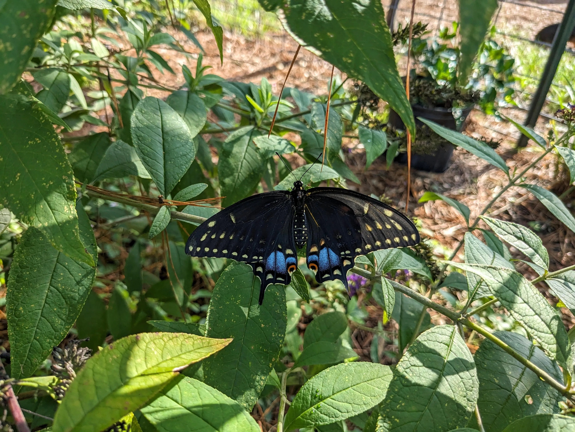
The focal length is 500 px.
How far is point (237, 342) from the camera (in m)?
0.17
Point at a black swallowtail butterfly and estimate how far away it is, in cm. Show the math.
Pixel: (298, 227)
Opposite edges: (187, 241), (413, 225)
Span in the image = sqrt((413 - 187)**2 + (241 - 225)**2) = 227 px
True span ~ 10.1 cm
Depth = focal length * true span / span in the image = 500 * 10.1 / 227 = 22.2 cm
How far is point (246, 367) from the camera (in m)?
0.17
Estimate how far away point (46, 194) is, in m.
0.13
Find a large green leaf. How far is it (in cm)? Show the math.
Pixel: (45, 295)
Opposite edges: (18, 378), (80, 205)
Span in the image = sqrt((80 - 18)**2 + (378 - 205)**2) = 184 px
True span ~ 6.0 cm
Depth = focal length * true span / span in the image = 500 * 6.0 / 184 = 16.3 cm
